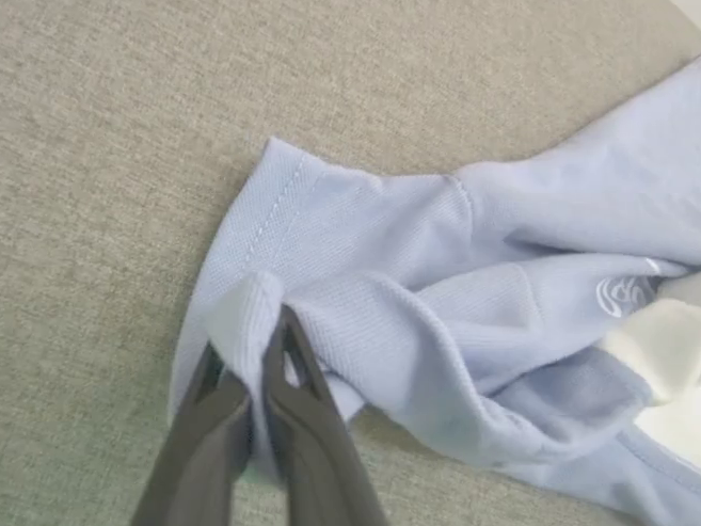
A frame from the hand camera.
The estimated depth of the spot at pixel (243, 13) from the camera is 16.5 cm.
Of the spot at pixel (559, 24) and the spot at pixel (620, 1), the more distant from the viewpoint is the spot at pixel (620, 1).
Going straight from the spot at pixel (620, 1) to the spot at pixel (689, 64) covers 6.2 cm.
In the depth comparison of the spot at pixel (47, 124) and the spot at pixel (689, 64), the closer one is the spot at pixel (47, 124).
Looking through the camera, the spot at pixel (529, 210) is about 19.8 cm away.
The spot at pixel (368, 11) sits 19.8 cm from the camera.
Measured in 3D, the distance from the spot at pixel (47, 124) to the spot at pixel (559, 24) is 24.6 cm.
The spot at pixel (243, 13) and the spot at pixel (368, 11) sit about 5.3 cm from each other.
